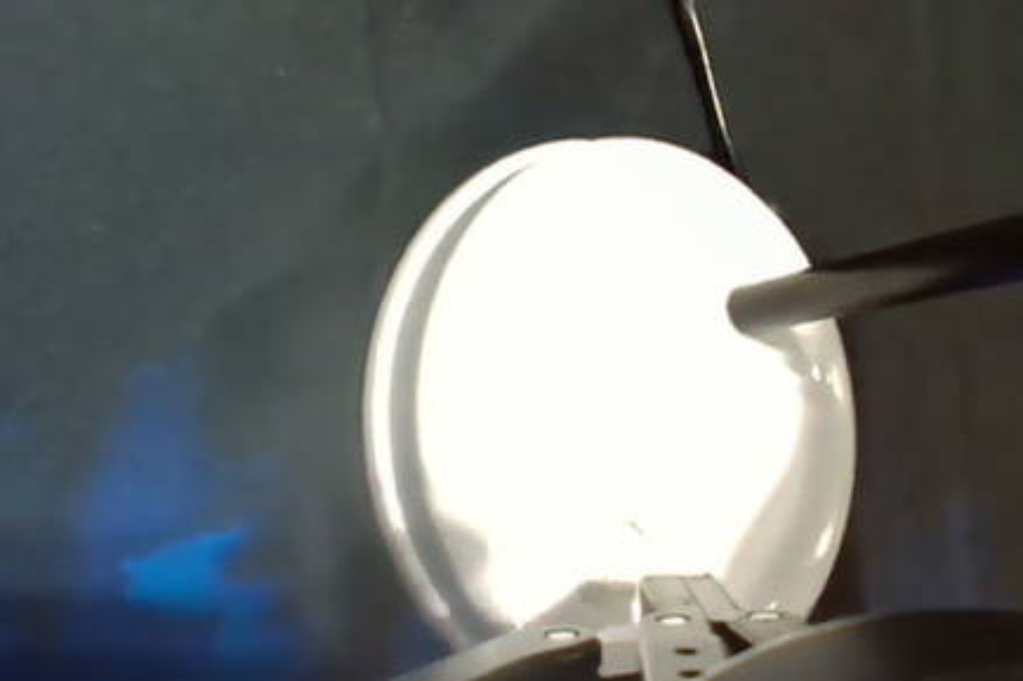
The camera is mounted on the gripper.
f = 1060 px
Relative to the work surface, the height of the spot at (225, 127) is 0.0 cm.
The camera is 21.2 cm above the work surface.
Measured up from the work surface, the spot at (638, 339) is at 2.6 cm.
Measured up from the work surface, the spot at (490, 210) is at 1.9 cm.
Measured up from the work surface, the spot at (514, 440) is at 2.2 cm.
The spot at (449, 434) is 2.0 cm above the work surface.
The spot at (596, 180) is 2.1 cm above the work surface.
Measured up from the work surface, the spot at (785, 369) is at 2.9 cm.
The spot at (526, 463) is 2.2 cm above the work surface.
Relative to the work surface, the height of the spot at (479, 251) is 1.9 cm.
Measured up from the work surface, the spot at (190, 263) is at 0.0 cm.
